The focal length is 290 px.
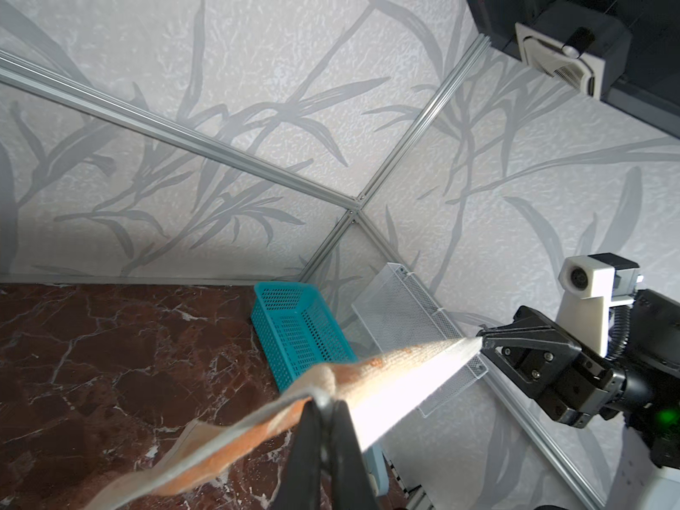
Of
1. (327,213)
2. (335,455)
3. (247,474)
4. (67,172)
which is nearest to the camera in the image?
(335,455)

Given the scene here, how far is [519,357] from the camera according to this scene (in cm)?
31.1

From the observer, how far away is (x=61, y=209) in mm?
530

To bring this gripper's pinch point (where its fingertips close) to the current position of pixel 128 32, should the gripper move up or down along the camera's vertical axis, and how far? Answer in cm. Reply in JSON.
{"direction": "up", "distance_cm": 36.9}

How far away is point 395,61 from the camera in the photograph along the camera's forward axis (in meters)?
0.724

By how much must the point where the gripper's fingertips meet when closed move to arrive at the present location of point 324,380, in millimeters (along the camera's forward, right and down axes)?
(5, 0, -10)

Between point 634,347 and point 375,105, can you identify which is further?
point 375,105

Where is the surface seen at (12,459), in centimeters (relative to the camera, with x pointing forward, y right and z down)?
(38.5, -46.6, 27.2)

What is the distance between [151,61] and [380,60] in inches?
19.52

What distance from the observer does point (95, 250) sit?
2.035 ft

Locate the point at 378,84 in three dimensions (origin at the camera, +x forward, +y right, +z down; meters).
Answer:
(0.743, 0.097, -0.410)

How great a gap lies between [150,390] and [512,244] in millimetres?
888

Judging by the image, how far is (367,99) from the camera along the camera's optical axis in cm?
75.4

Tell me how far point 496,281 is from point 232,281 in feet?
2.553

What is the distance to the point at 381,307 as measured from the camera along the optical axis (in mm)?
858

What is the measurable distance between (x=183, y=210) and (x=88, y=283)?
0.846ft

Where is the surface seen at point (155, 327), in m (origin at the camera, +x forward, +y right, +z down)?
(0.647, -0.431, 0.157)

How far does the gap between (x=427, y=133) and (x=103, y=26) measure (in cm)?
80.0

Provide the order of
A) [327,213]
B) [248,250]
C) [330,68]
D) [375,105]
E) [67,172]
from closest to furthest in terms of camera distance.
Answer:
[67,172] → [330,68] → [375,105] → [248,250] → [327,213]

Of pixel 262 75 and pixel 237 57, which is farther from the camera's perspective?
pixel 262 75

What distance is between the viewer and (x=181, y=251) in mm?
758

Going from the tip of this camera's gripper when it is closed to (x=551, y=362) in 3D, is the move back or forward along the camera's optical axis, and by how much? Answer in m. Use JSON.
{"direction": "forward", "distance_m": 0.191}

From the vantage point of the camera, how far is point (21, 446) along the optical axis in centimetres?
39.9

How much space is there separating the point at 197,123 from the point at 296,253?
0.560 metres

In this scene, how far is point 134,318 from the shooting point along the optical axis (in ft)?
2.068

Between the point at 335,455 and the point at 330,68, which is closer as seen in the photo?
the point at 335,455

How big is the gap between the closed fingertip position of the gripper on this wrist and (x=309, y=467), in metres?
0.028
